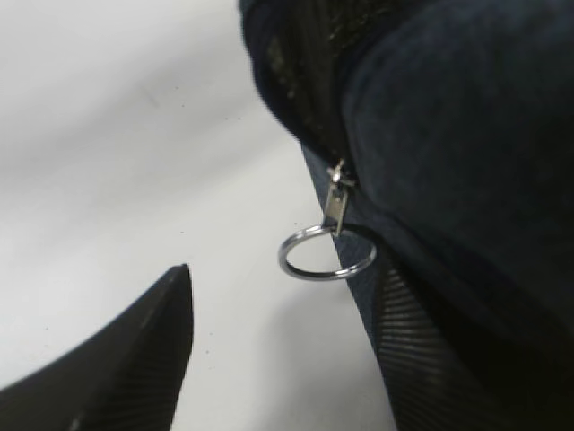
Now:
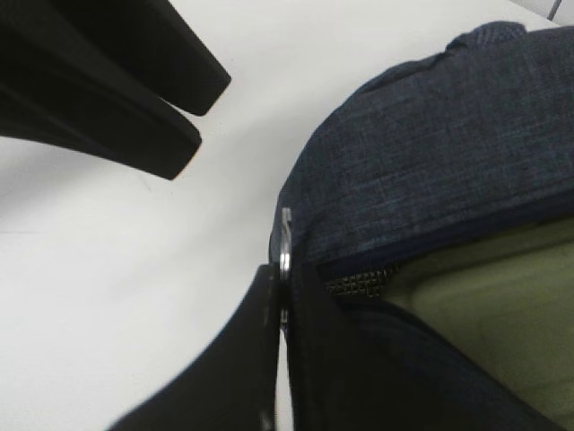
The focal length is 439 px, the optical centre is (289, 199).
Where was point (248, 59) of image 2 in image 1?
out of view
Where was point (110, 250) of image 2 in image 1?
[105, 177]
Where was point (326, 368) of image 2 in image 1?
on the gripper
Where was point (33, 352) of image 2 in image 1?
[5, 306]
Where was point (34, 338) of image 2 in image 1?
[8, 288]
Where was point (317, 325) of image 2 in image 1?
on the gripper
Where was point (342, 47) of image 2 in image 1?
out of view
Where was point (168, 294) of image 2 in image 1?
[175, 222]
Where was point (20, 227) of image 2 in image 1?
[2, 164]
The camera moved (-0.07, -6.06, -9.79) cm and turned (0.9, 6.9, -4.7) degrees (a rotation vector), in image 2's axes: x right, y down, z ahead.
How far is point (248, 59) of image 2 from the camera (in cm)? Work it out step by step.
Match in image 1: out of view, so can't triangulate
Depth ≈ 48.6 cm
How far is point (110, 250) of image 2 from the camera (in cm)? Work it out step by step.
Match in image 1: (105, 177)
Lens distortion: small
Without the rotation = (105, 177) rotated by (-0.9, -6.9, 4.7) degrees = (42, 165)
Parallax in y = 165 - 250 = -85 px
Pixels from centre = 165 - 199 = -34 px
Depth = (focal length * move down - pixels from centre * move ahead) / parallax = (439 * (-6.06) - (-34) * (-9.79)) / (-85) = (-2660.34 - 332.86) / (-85) = -2993.2 / (-85) = 35.2 cm
